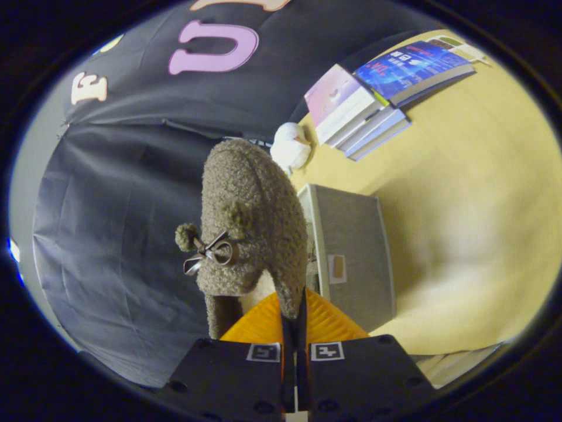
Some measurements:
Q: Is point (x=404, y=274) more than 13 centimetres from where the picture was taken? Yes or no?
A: yes
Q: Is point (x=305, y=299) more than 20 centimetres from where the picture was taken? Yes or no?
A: no
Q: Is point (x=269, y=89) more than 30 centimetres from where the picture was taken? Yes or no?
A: yes
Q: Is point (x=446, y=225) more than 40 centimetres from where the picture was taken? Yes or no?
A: no
